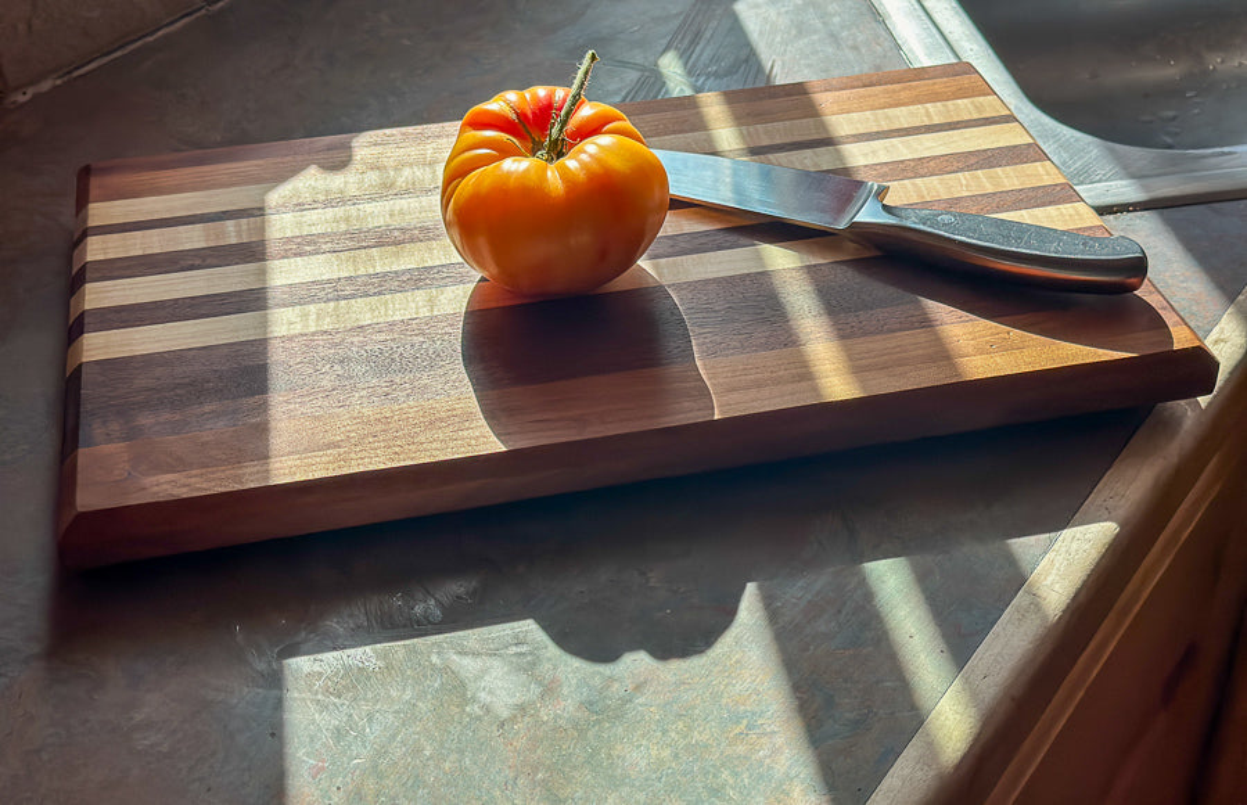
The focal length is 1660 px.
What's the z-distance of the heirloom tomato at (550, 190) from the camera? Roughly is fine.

Maybe 59 cm.

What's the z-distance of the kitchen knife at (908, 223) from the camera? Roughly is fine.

Maybe 64 cm.

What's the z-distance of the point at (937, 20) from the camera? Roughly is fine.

Maybe 85 cm.

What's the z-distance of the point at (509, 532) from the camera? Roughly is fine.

Maybe 59 cm.

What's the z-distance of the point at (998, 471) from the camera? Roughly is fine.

Maybe 60 cm.

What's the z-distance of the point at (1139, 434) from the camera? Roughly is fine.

Maybe 61 cm.

